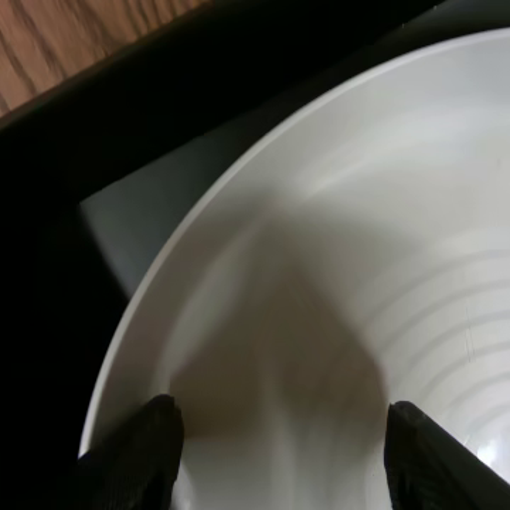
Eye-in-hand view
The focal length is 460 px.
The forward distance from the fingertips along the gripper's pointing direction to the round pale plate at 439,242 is 0.9 inches.
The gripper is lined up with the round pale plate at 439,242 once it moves 1.4 inches right and 1.2 inches up.
